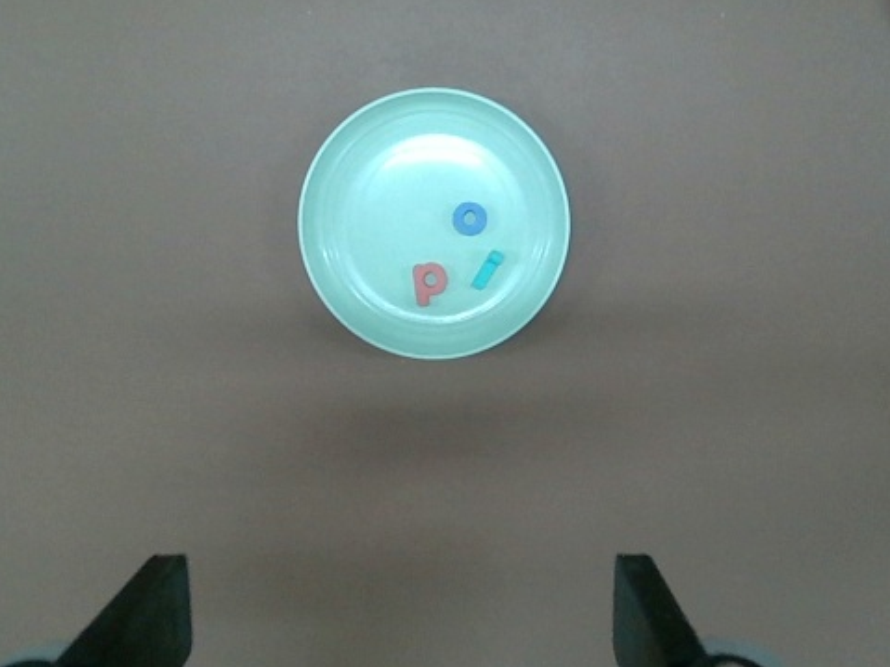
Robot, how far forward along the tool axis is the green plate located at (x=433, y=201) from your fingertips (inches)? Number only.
15.1

